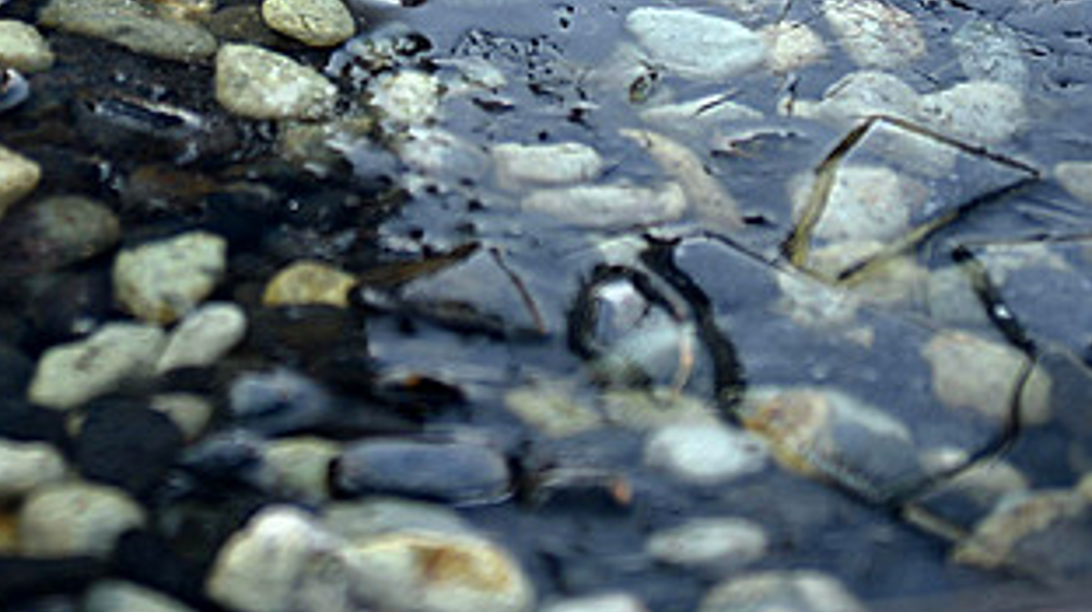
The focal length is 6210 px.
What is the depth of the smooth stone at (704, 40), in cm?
147.7
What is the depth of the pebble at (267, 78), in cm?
145.4
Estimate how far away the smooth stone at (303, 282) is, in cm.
140.9
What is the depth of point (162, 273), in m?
1.409
